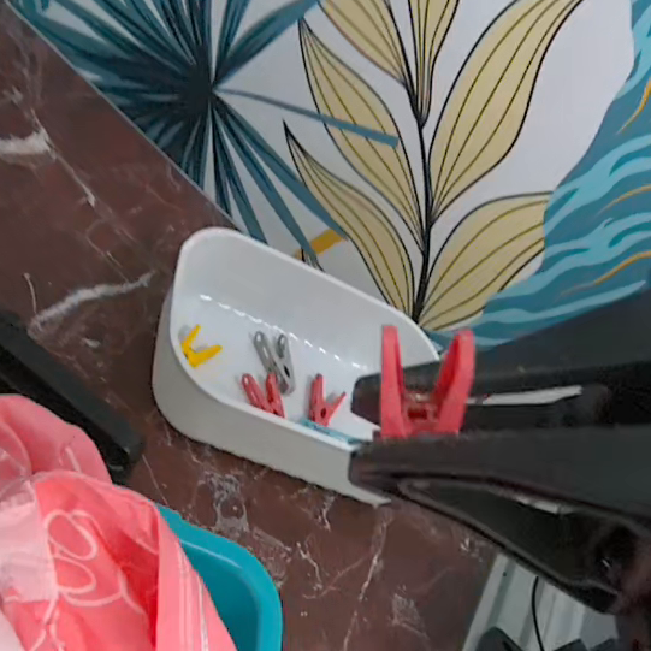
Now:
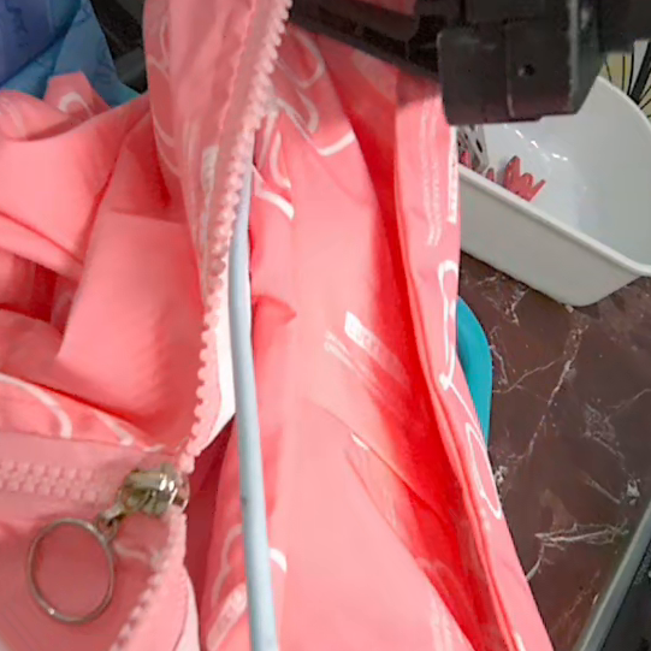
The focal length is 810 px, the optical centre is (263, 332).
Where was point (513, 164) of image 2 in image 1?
[317, 382]
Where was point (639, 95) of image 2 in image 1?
[421, 303]
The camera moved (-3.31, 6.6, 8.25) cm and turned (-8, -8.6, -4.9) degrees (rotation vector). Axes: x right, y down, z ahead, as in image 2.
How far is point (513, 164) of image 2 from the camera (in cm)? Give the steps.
Match in image 1: (317, 382)
Lens distortion: small, but non-square pixels can throw off triangulation
Depth by eye ≈ 58.0 cm
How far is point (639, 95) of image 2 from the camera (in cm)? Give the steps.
Match in image 1: (421, 303)
Lens distortion: small, but non-square pixels can throw off triangulation
Depth by eye ≈ 66.4 cm
